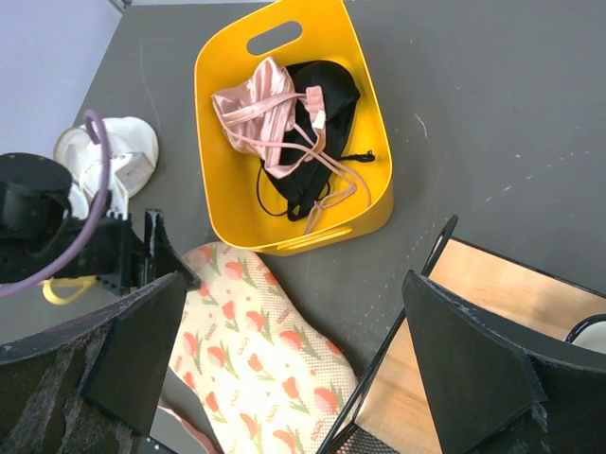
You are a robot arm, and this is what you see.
(1) left or right for the pink strappy garment at [256, 108]
Solution: Left.
(2) What's the distance from the claw tips to the black garment at [327, 95]?
Solution: 38 cm.
(3) Along the approach axis only, how far from the fingertips to the pink strappy garment at [256, 108]?
Solution: 34 cm.
